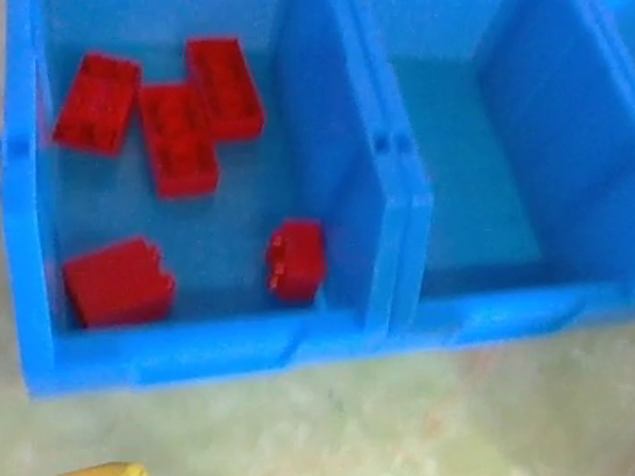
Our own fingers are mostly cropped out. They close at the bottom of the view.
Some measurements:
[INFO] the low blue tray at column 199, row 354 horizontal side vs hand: left
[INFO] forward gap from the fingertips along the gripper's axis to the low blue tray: 16.4 cm
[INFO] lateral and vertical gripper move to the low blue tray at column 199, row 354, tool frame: left by 8.3 cm, down by 11.5 cm
